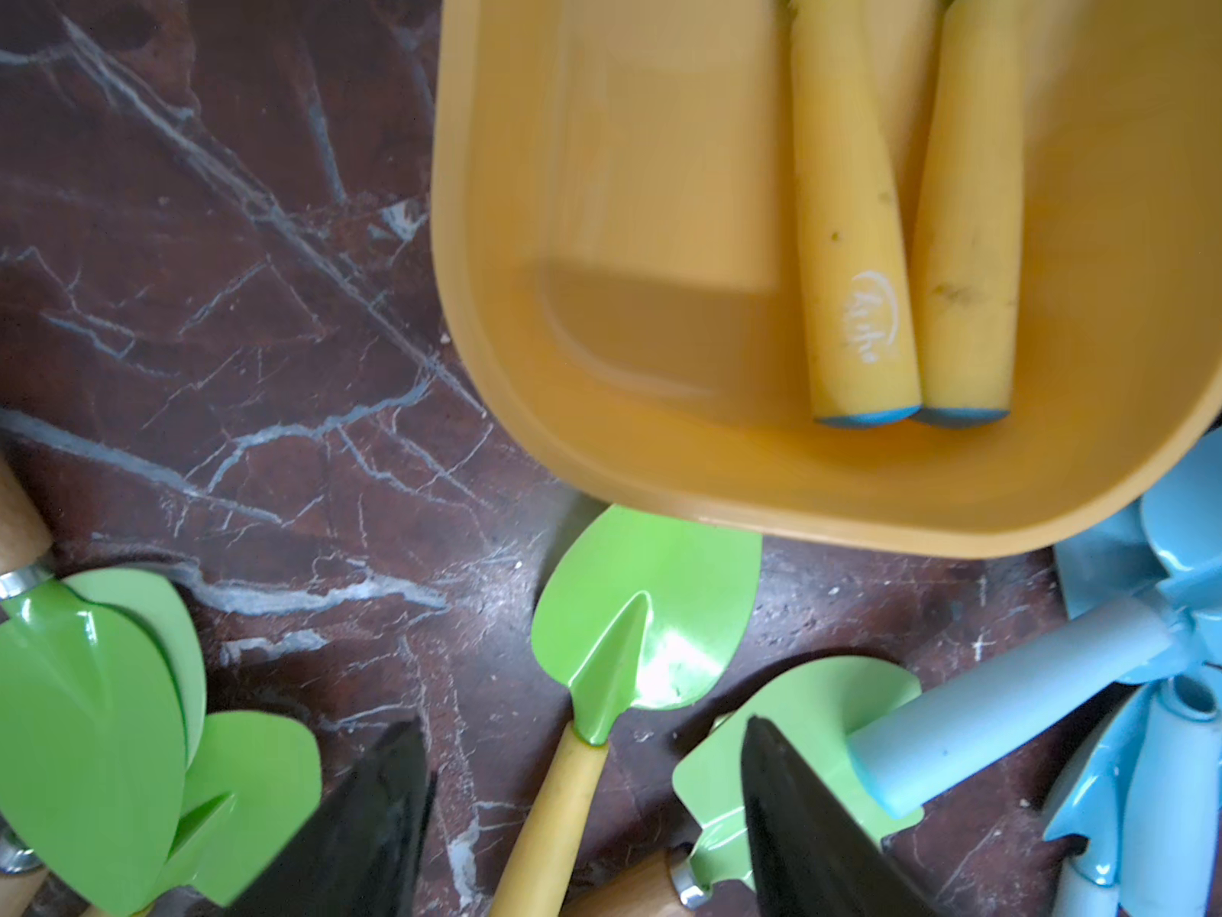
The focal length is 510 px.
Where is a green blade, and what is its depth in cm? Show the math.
Position in the image: (66, 692)
Opposite edges: (8, 601), (156, 875)
Apparent size = sqrt((156 - 8)^2 + (875 - 601)^2) = 311 px
Real size ≈ 10.0 cm
Distance = focal length * real size / apparent size = 510 * 10.0 / 311 = 16.4 cm
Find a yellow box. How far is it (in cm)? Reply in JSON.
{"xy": [611, 183], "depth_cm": 14.6}
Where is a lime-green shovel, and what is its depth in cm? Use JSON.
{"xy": [647, 600], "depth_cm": 17.3}
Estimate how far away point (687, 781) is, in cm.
19.6
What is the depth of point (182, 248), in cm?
14.7
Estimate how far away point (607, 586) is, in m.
0.17
